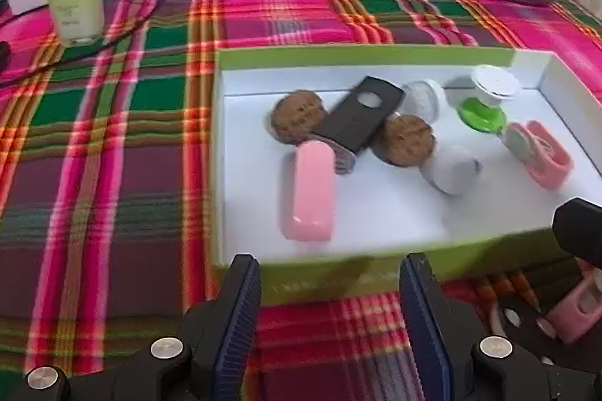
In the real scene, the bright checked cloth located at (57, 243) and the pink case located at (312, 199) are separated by 13.1cm, point to point.
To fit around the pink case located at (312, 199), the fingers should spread 1.8cm.
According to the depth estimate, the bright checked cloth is 17.9cm from the camera.
